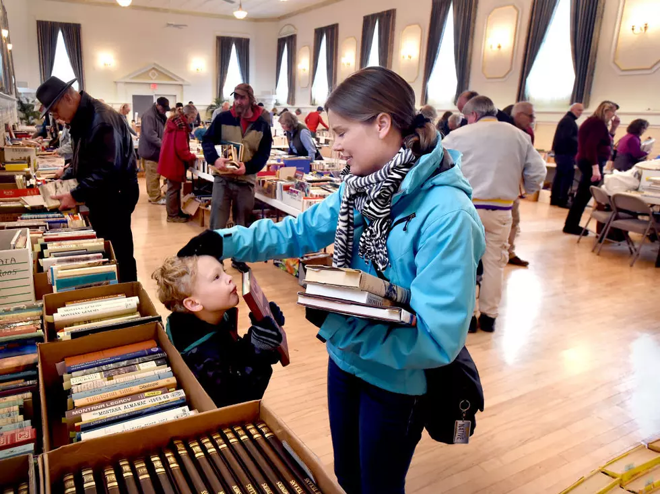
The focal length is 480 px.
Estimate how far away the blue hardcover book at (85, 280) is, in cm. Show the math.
Edge pixels: (52, 286), (116, 277)
Real span ~ 25.4 cm
Apparent span = sqrt((116 - 52)**2 + (286 - 277)**2) = 65 px
Distance = focal length * real span / apparent span = 480 * 25.4 / 65 = 187.6 cm
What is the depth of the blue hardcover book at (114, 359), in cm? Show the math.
Edge pixels: (66, 370), (160, 349)
Real span ~ 27.7 cm
Apparent span = sqrt((160 - 66)**2 + (370 - 349)**2) = 96 px
Distance = focal length * real span / apparent span = 480 * 27.7 / 96 = 138.5 cm
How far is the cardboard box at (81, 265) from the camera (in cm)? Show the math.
Edge pixels: (33, 273), (114, 256)
Real span ~ 35.0 cm
Apparent span = sqrt((114 - 33)**2 + (273 - 256)**2) = 83 px
Distance = focal length * real span / apparent span = 480 * 35.0 / 83 = 202.4 cm
